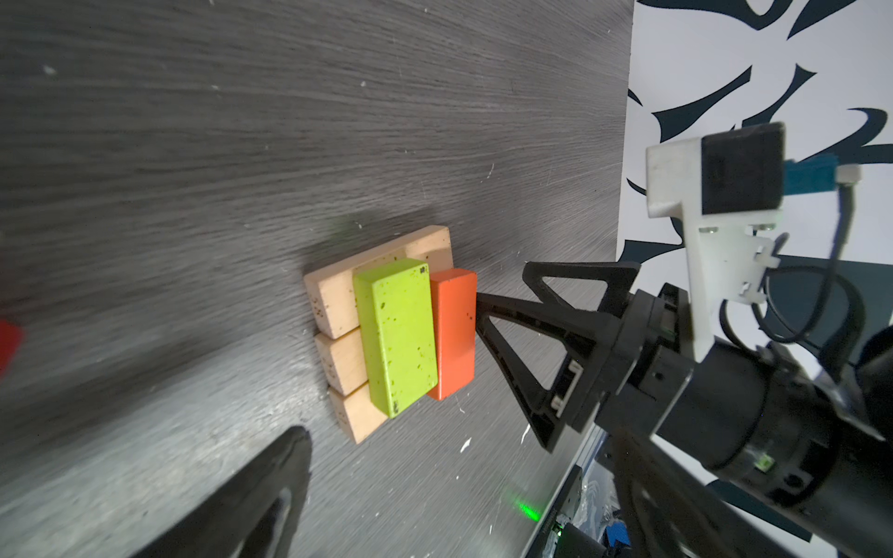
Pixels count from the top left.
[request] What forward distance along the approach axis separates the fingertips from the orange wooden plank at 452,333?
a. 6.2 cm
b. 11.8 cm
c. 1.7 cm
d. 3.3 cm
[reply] a.
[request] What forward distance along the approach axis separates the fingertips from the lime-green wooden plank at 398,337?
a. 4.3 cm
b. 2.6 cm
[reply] a.
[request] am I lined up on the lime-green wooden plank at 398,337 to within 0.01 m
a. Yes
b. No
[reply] b.
